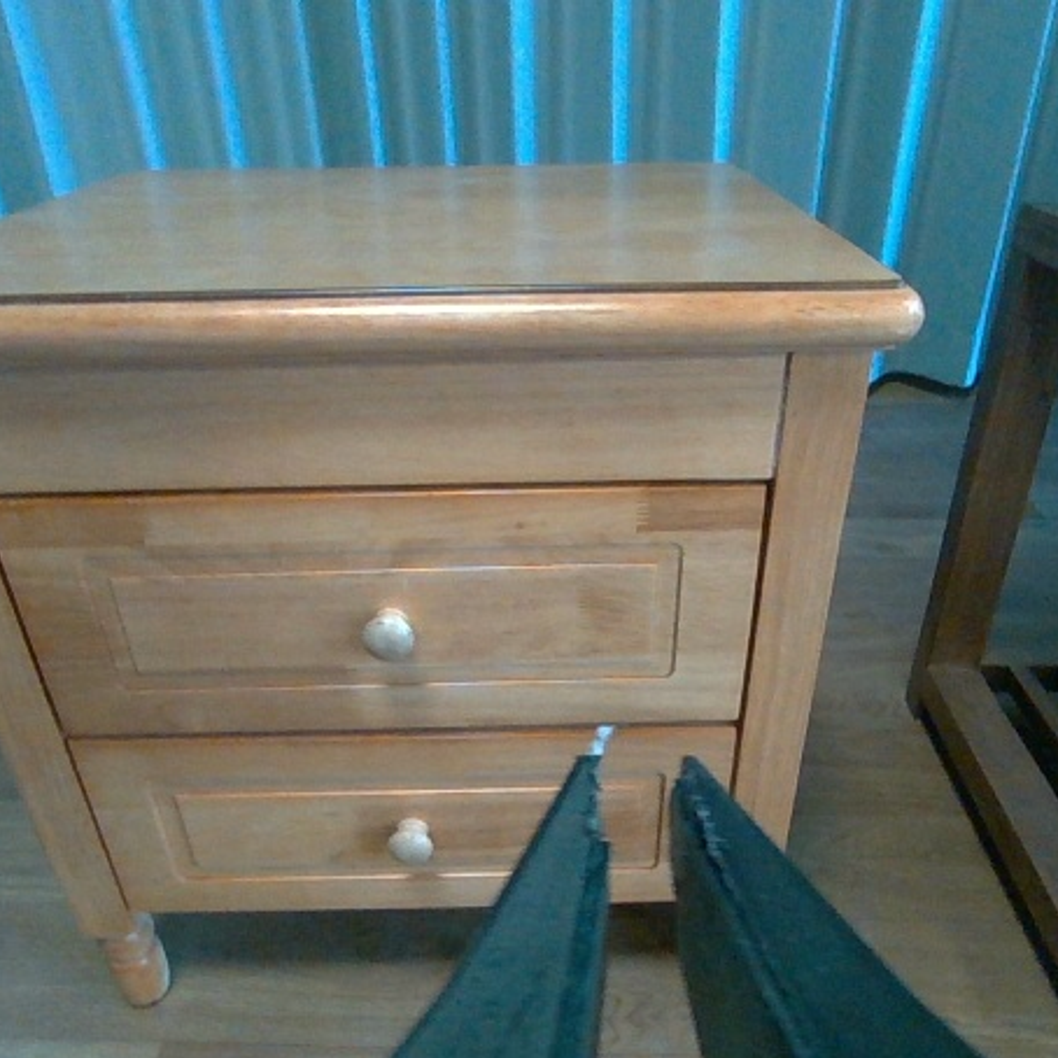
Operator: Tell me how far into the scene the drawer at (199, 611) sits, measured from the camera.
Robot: 46.8 cm
